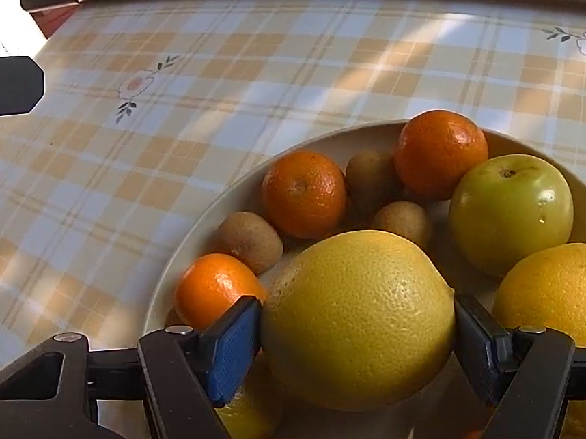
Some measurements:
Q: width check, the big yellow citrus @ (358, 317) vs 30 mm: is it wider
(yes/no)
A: Yes
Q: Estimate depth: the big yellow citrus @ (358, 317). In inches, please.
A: Looks like 4.4 in.
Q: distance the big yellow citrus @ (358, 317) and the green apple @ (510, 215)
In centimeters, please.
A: The distance is about 8.3 cm.
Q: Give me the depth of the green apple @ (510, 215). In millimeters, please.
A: About 171 mm.
